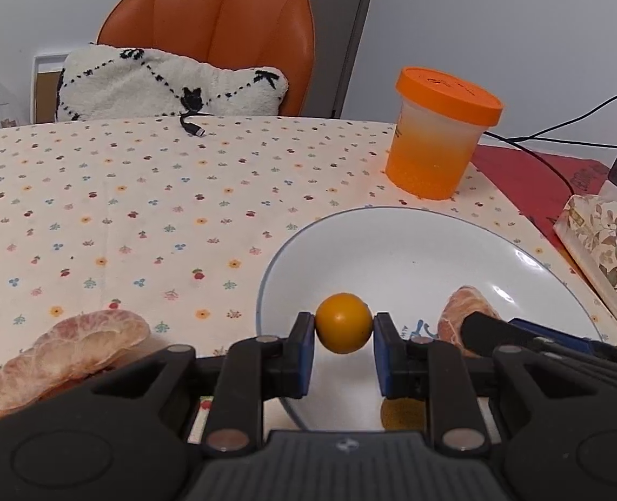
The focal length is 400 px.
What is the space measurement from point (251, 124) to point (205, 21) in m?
0.483

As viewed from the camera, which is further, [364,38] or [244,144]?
[364,38]

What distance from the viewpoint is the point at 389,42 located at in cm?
136.1

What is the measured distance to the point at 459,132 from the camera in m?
0.318

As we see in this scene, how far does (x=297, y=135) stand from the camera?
419 mm

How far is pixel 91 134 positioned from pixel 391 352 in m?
0.368

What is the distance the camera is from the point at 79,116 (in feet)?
2.076

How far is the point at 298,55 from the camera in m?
0.692

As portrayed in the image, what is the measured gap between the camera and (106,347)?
155 mm

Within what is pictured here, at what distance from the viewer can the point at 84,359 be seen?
5.93 inches

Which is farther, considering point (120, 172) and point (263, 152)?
point (263, 152)

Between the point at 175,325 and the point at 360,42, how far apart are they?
1.653 m

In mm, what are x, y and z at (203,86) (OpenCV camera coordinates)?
(-201, -302, 690)

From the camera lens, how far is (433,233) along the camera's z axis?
263 millimetres

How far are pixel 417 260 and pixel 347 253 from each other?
0.051m

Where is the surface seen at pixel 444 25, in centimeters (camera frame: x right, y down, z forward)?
(42.0, -71.2, 107.5)

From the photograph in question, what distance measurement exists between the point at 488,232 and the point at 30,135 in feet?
1.421

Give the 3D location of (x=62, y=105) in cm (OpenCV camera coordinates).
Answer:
(-48.2, -26.8, 63.3)

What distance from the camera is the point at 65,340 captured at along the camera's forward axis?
16.1 cm

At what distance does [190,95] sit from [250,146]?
0.391 metres

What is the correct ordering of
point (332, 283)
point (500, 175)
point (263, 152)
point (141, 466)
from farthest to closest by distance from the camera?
point (500, 175), point (263, 152), point (332, 283), point (141, 466)

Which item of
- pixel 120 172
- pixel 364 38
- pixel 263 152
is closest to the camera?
pixel 120 172

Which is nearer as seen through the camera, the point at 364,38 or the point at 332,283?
the point at 332,283
